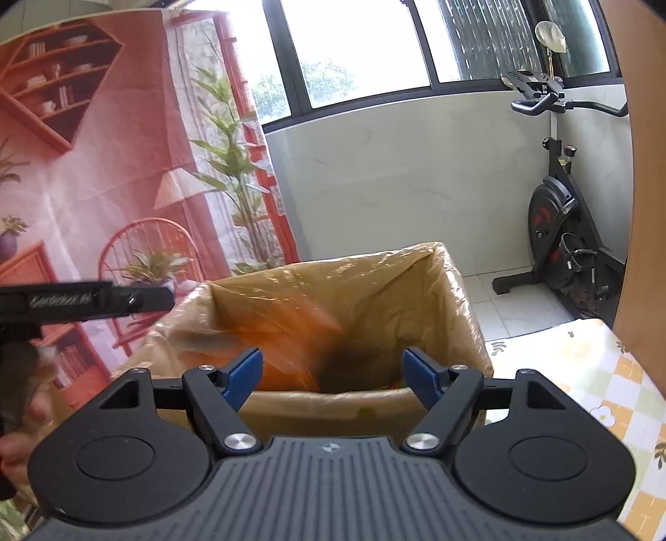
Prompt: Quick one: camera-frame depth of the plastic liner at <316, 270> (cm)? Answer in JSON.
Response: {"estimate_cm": 33}

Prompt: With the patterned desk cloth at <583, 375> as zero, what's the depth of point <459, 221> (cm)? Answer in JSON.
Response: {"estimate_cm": 115}

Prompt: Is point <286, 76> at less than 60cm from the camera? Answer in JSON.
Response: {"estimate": false}

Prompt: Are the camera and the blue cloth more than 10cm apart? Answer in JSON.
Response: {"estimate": null}

